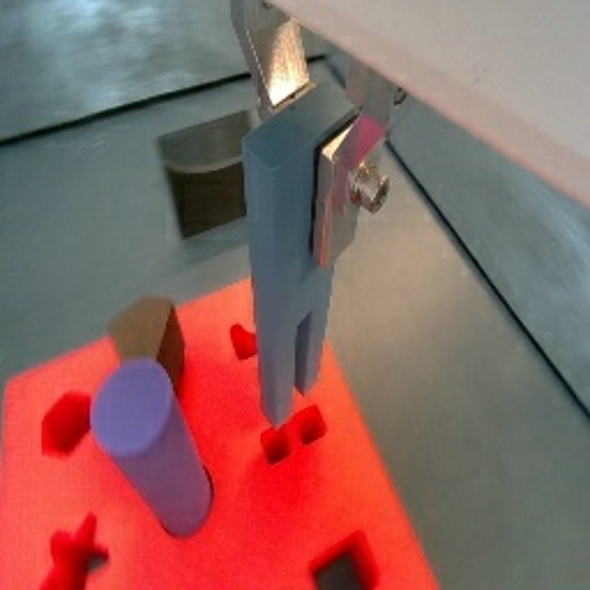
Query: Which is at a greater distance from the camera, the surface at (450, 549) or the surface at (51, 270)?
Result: surface at (51, 270)
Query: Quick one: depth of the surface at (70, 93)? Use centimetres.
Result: 49.7
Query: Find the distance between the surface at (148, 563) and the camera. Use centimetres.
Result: 20.7
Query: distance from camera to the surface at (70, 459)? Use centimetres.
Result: 23.5
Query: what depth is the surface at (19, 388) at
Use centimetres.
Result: 25.9
